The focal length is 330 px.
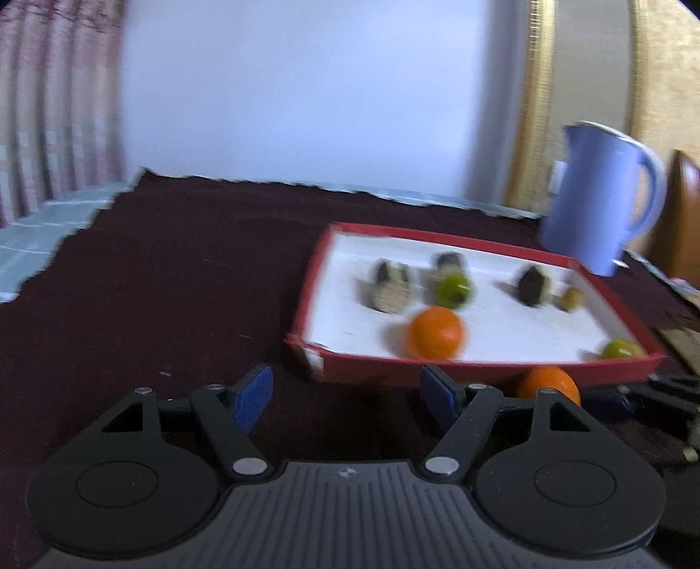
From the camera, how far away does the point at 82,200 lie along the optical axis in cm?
48.9

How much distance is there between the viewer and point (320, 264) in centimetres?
26.3

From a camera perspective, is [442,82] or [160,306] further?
[442,82]

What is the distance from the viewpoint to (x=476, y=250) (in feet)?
1.126

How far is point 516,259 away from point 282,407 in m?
0.306

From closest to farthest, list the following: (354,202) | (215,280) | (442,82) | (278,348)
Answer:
(278,348) < (215,280) < (354,202) < (442,82)

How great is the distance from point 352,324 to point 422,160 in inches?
28.07

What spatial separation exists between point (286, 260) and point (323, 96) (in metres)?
0.647

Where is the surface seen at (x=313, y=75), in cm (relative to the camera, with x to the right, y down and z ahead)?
(-8.7, -57.2, 73.1)

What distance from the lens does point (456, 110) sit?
0.734 metres

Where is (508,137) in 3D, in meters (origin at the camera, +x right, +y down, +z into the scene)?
(0.420, -0.400, 0.706)

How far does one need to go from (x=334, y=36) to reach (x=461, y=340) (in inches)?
33.20

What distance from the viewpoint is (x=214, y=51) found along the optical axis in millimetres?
696

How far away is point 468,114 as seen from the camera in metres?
0.733

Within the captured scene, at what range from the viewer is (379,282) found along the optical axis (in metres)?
0.264

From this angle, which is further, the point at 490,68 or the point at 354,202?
the point at 490,68

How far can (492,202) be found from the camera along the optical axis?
81.2 centimetres

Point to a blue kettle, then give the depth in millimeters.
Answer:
(605,205), 367 millimeters
